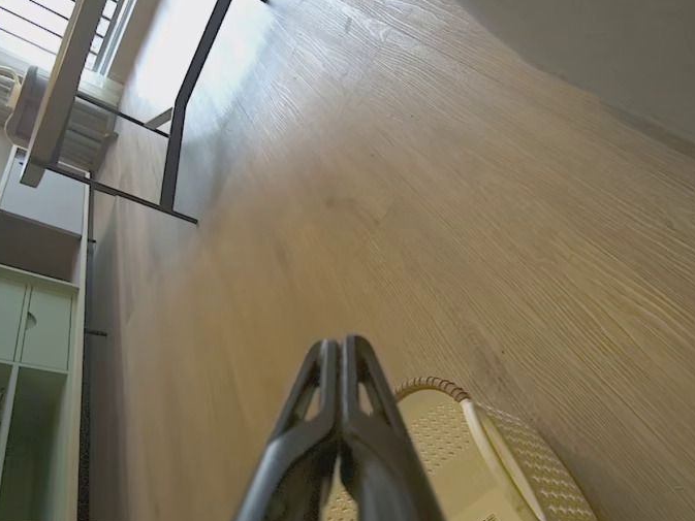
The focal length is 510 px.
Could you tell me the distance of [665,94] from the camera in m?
0.285

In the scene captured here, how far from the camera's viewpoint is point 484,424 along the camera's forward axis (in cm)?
40.6

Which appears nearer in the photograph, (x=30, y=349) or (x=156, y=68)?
(x=30, y=349)

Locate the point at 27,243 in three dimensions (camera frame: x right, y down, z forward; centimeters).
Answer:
(-131.6, -6.7, 206.7)

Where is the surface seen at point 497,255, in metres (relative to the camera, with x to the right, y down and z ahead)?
(0.182, -0.006, 0.632)

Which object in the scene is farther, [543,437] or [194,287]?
[194,287]

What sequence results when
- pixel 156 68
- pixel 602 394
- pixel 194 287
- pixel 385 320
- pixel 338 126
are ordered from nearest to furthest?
pixel 602 394 → pixel 385 320 → pixel 338 126 → pixel 194 287 → pixel 156 68

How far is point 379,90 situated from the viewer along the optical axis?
0.967 metres

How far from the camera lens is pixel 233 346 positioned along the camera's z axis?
113.2cm

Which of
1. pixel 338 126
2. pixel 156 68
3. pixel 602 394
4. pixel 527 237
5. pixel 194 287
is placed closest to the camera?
pixel 602 394

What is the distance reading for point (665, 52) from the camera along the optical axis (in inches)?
9.75

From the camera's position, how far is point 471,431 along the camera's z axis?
1.364 feet

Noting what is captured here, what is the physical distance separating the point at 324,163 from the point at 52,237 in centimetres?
158.0

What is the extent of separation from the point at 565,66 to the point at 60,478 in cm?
152.1

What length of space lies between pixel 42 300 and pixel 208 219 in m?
0.760

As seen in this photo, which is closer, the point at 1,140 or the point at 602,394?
the point at 602,394

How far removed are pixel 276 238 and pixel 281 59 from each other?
1.951 feet

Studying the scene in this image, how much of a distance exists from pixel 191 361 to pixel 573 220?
3.372 ft

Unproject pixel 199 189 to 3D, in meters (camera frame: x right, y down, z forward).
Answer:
(-0.481, -0.230, 1.660)

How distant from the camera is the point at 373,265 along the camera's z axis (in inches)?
32.38

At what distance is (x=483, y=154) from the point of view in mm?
702

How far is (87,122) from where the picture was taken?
3.191m

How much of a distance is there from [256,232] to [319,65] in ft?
1.377
